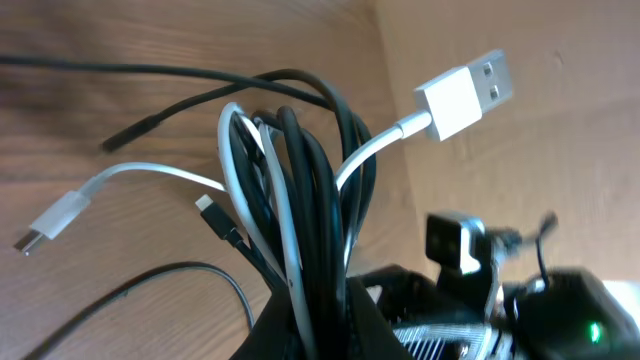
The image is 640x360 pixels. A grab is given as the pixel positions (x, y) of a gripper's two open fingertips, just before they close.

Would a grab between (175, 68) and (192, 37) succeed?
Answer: No

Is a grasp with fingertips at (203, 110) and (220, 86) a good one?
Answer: No

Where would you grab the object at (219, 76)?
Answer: [[204, 89], [222, 67]]

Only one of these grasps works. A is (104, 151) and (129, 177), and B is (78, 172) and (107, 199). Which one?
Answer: B

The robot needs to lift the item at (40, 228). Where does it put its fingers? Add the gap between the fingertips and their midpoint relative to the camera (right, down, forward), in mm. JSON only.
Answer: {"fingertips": [[63, 173], [105, 210]], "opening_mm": 36, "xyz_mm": [-163, 8, 222]}

